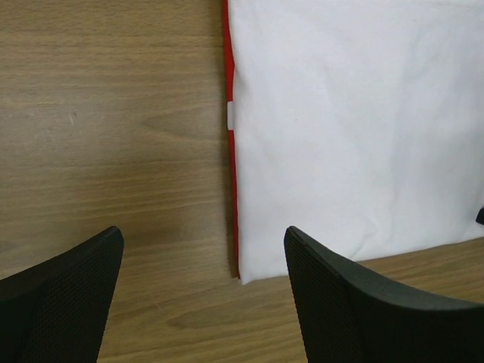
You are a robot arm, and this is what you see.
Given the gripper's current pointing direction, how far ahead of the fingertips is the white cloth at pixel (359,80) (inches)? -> 5.1
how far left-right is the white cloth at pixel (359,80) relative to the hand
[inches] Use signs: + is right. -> 4.3
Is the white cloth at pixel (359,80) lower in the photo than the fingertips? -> no
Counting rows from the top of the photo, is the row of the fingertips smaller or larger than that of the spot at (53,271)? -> smaller
